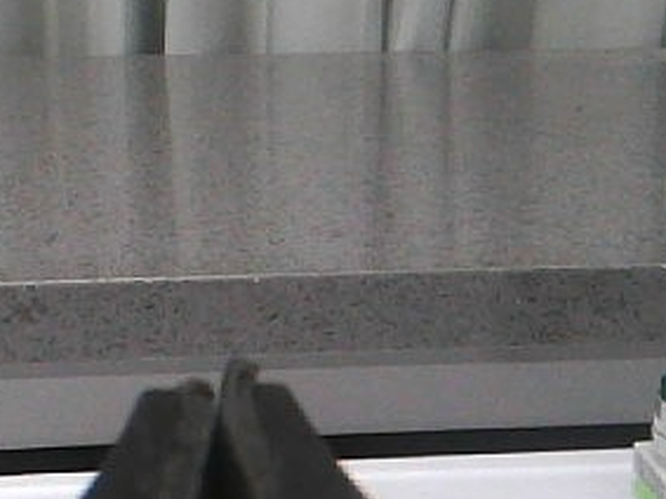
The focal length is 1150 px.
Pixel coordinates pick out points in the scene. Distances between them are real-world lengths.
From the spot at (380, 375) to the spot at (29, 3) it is 71.2 cm.
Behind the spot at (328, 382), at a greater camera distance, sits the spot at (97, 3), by 55.4 cm.
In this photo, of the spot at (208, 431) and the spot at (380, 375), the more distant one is the spot at (380, 375).
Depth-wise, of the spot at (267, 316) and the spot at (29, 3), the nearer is the spot at (267, 316).
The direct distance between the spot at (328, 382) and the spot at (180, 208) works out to 13.4 cm.
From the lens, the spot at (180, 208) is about 61.8 cm away.
